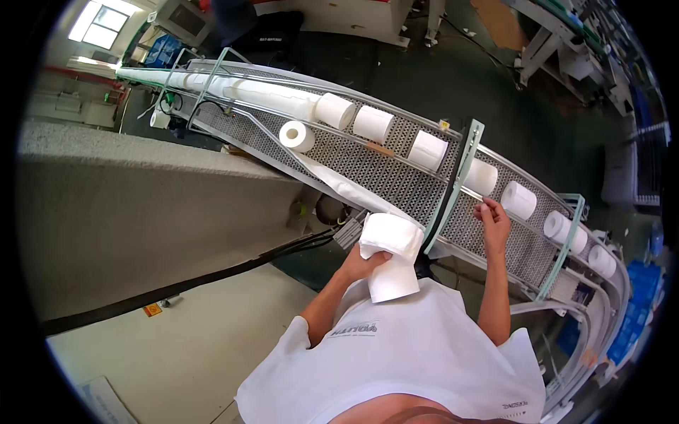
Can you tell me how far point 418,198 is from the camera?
29.48 inches

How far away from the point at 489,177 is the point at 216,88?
1220mm

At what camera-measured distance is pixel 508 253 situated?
67.0cm

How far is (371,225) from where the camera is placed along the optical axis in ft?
1.252

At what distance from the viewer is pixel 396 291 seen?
0.391 meters

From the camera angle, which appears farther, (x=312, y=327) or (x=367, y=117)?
(x=367, y=117)

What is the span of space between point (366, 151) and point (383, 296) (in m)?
0.534

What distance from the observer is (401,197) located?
76.6 cm

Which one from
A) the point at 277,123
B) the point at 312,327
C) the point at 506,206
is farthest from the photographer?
the point at 277,123

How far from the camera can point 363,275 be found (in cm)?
41.2

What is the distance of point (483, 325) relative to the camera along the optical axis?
35.1 cm

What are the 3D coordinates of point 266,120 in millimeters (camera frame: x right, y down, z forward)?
(-362, -352, 894)

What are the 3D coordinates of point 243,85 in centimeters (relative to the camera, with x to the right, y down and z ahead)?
(-46.1, -50.5, 80.2)

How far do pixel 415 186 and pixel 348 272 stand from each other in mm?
445

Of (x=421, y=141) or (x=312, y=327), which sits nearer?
(x=312, y=327)

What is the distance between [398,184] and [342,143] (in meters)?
0.260

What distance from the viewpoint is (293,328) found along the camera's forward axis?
35.0 cm

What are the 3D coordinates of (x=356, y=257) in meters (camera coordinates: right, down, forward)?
(0.019, 0.119, 0.424)

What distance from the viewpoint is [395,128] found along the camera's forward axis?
75.2 cm

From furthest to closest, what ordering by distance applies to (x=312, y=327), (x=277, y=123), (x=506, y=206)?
1. (x=277, y=123)
2. (x=506, y=206)
3. (x=312, y=327)

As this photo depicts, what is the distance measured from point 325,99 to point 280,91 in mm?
215

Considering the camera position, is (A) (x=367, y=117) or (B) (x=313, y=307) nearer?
(B) (x=313, y=307)

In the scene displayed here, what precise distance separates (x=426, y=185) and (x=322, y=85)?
1.876 feet
